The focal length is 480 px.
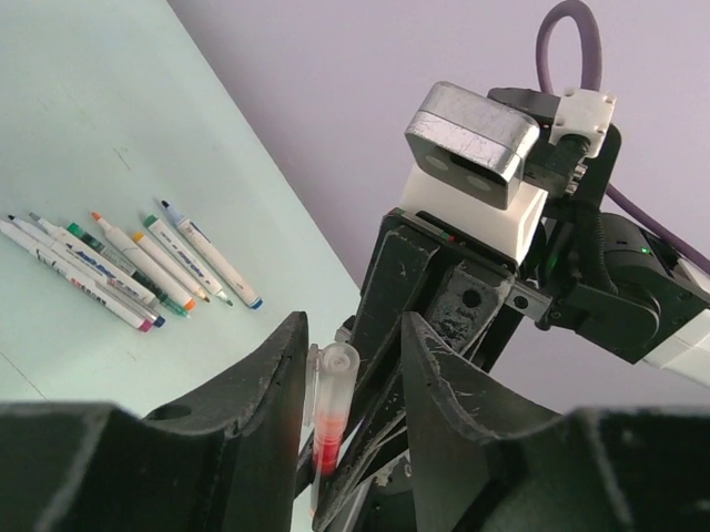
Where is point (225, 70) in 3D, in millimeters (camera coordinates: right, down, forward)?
(-188, -285, 695)

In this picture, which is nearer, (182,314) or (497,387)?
(497,387)

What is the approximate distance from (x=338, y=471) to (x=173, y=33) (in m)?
0.613

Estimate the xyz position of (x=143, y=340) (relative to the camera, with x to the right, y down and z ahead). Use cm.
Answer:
(-16.8, 6.0, 38.2)

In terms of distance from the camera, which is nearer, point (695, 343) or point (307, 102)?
point (695, 343)

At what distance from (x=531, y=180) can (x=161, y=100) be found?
1.583 feet

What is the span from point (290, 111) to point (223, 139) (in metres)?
0.134

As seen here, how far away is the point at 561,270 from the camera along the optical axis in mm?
262

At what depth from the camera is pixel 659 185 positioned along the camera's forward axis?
1.913ft

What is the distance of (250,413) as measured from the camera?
7.4 cm

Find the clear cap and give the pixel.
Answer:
(336, 367)

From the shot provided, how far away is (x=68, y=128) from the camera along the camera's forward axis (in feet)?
1.365

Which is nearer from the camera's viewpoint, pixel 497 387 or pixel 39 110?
pixel 497 387

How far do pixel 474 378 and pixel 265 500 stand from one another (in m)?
0.044

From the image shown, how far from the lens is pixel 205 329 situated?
0.438 metres

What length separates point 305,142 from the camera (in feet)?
2.294

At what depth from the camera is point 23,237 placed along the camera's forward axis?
13.19 inches

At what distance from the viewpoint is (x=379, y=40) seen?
62.2 cm
